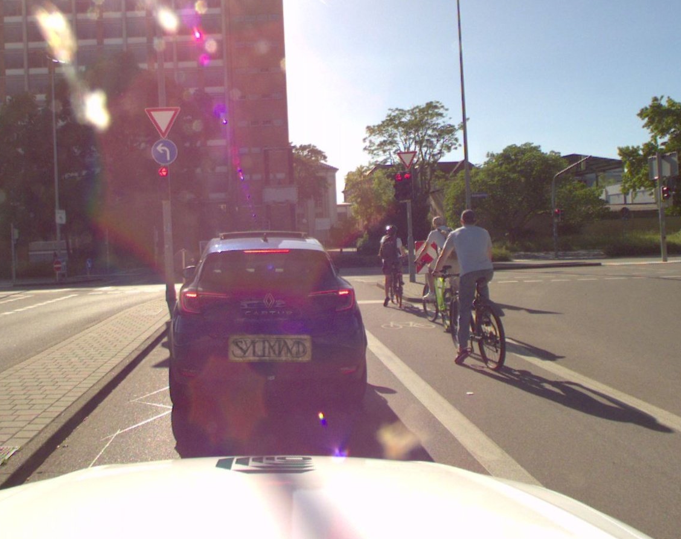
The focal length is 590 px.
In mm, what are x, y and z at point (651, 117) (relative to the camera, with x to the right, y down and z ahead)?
(24077, -12052, 50178)

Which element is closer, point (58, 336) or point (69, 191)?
point (58, 336)

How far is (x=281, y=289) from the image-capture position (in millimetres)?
4974

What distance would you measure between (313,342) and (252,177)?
247 ft

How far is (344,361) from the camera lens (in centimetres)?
512

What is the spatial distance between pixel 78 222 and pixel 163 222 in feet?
24.3

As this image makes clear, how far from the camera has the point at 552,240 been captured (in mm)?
48263

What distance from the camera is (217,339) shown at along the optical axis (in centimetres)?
490

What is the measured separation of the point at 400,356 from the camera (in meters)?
7.63

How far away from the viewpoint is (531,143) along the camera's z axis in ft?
162

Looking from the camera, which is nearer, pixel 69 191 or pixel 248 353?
pixel 248 353

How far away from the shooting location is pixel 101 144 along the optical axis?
174 feet

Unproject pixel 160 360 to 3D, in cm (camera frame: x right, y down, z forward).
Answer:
(-234, 114, 727)

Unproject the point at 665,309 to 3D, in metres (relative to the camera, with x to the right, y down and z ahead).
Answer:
(5.87, 0.69, 12.00)

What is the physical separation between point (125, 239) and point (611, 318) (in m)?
45.6

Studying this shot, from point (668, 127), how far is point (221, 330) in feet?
177

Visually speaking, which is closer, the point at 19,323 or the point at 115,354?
the point at 115,354

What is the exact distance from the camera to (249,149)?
77952 millimetres

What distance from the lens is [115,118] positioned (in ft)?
159

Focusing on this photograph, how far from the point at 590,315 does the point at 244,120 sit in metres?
71.8

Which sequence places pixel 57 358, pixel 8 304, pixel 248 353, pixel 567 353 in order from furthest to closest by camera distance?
pixel 8 304 > pixel 567 353 > pixel 57 358 > pixel 248 353

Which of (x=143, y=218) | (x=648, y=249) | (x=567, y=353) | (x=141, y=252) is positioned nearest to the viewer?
(x=567, y=353)

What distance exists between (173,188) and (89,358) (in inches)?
1858
